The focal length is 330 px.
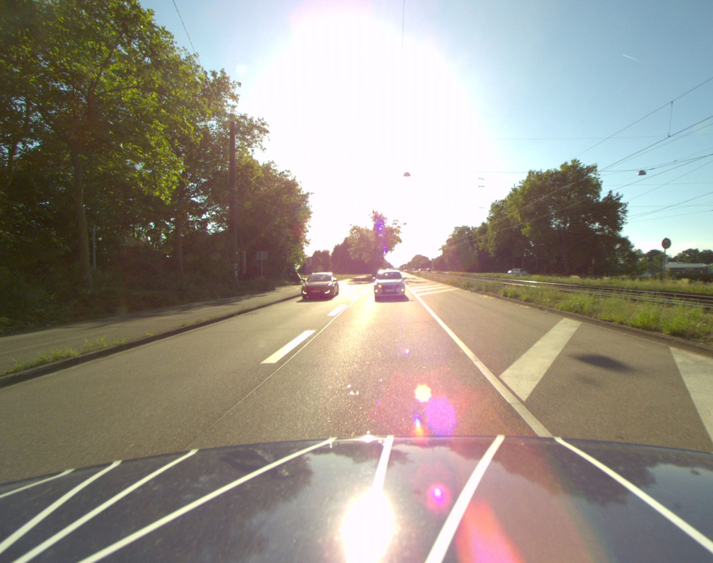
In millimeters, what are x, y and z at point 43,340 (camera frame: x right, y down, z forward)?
(-7522, 1413, 8898)

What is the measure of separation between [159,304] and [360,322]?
9322 millimetres

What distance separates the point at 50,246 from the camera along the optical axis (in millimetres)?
20728

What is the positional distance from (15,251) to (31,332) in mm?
13988

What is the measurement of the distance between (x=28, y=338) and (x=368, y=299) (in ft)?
40.6

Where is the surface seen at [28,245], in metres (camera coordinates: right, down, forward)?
(-17.57, -1.97, 19.77)

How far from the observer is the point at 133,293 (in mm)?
14098

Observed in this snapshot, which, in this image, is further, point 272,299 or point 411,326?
point 272,299

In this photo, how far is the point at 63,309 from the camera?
11074mm

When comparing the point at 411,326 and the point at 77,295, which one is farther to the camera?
the point at 77,295

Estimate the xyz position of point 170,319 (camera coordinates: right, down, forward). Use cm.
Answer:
(-627, 129, 1200)

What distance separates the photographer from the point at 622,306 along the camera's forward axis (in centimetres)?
826

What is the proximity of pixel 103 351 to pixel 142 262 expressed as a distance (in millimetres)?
18782

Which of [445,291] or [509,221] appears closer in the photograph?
[445,291]

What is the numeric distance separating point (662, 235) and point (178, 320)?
23.4m

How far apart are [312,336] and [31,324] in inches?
304

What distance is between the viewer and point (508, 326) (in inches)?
307

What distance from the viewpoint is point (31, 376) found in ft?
19.7

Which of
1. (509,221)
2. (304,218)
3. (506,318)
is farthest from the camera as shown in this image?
(509,221)

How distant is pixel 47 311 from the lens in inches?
425

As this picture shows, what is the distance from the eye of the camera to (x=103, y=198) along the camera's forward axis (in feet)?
61.8

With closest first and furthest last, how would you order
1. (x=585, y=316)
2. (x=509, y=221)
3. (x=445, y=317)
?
(x=585, y=316) < (x=445, y=317) < (x=509, y=221)

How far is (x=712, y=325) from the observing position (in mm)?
5131
